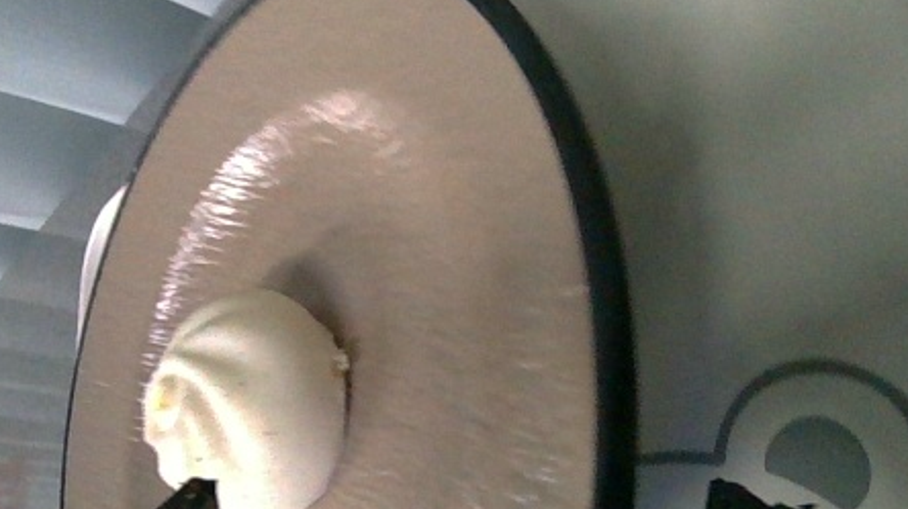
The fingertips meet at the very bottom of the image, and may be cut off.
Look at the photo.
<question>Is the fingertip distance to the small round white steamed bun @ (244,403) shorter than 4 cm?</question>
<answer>No.</answer>
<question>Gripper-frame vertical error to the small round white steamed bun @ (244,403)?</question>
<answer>3.3 cm down.</answer>
